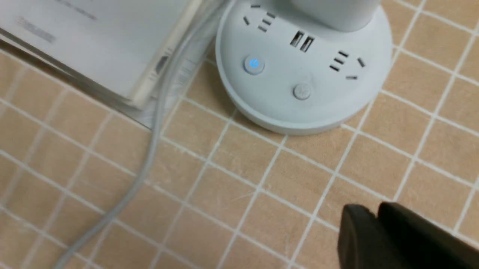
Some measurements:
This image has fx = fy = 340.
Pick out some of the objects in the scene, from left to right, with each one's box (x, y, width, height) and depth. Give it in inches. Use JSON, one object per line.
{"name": "white book", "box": [0, 0, 202, 108], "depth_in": 10.4}
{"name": "round white power strip", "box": [216, 0, 176, 135], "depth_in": 10.1}

